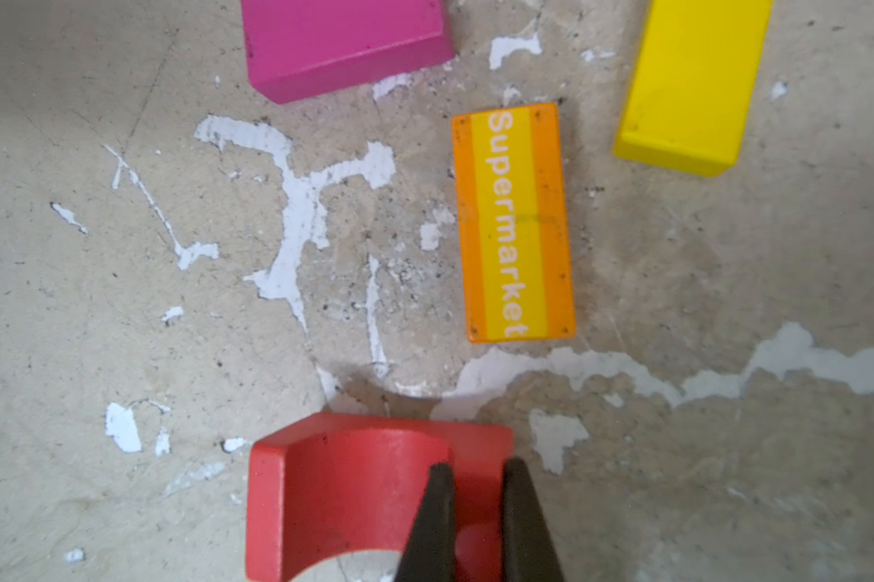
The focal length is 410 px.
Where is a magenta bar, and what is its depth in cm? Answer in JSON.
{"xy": [346, 19], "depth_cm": 11.7}
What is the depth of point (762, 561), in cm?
10.6
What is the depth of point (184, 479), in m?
0.13
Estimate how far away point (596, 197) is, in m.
0.12
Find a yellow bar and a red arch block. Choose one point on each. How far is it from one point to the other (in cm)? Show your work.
Yellow bar: at (701, 46), depth ≈ 10.2 cm
Red arch block: at (343, 498), depth ≈ 10.3 cm
Offset in the image plane ≈ 13.9 cm
Depth offset = 10.3 - 10.2 = 0.1 cm
Total distance = √(offset in the image plane² + depth offset²) = √(13.9² + 0.1²) = 13.9 cm
